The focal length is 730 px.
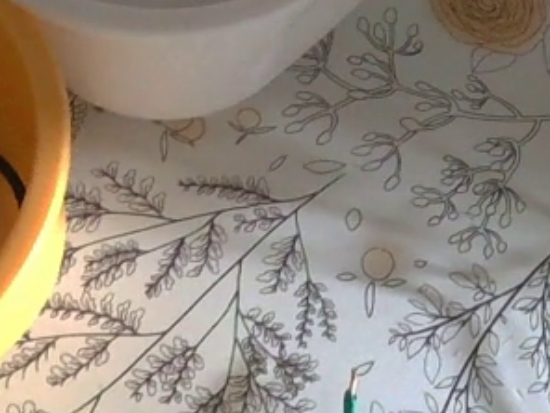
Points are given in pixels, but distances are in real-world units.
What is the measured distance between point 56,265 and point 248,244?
0.163 ft

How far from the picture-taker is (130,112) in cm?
18.5

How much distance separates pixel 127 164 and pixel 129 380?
58 millimetres

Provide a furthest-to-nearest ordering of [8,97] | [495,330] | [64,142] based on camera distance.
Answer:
[495,330], [8,97], [64,142]

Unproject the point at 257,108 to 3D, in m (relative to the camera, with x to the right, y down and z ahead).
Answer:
(-0.005, -0.028, 0.209)

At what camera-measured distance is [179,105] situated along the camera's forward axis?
180mm

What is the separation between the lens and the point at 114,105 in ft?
0.586

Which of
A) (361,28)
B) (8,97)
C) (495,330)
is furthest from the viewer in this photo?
(361,28)

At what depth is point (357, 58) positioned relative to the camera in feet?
0.714

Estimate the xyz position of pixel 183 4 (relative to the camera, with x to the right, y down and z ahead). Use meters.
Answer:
(-0.027, -0.060, 0.213)

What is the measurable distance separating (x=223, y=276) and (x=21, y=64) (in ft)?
0.262

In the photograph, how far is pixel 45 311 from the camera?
0.185m

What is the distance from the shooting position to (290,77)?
0.214 m

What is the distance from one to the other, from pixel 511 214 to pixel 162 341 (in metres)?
0.102

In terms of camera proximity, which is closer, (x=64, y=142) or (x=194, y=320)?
(x=64, y=142)

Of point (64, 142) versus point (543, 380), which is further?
point (543, 380)

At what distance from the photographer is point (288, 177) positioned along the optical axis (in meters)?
0.203

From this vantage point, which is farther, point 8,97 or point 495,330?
point 495,330

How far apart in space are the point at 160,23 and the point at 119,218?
0.073 metres

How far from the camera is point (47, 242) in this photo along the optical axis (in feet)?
0.435

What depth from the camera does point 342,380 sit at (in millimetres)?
186

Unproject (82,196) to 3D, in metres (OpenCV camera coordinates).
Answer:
(-0.052, -0.003, 0.196)
